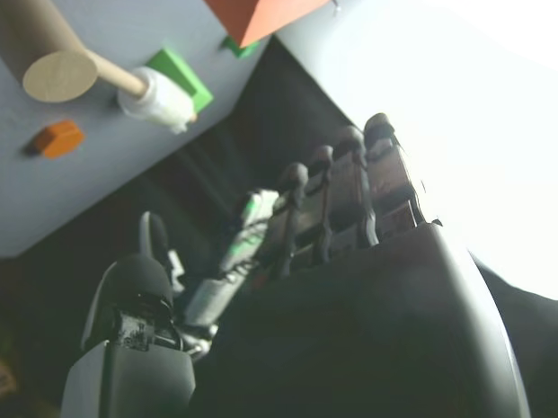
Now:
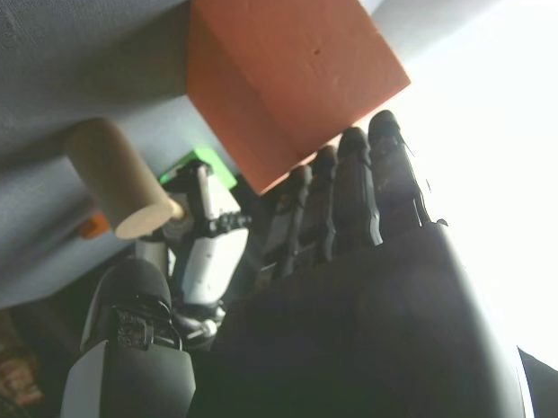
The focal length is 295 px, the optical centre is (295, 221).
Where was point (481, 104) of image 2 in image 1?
[466, 17]
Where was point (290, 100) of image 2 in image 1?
out of view
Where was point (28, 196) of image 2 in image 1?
out of view
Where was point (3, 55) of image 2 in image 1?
out of view
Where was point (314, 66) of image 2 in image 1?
out of view
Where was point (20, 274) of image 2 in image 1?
out of view
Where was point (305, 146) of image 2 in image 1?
out of view
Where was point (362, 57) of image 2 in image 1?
out of view
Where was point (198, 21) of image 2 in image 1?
out of view
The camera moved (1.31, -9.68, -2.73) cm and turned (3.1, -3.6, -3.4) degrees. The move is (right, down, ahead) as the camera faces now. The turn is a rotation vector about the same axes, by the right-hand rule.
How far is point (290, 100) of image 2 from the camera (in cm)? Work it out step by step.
Same point in image 1: out of view, so can't triangulate
Estimated depth ≈ 16.9 cm
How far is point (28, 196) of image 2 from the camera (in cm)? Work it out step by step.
Same point in image 1: out of view, so can't triangulate
Estimated depth ≈ 22.4 cm
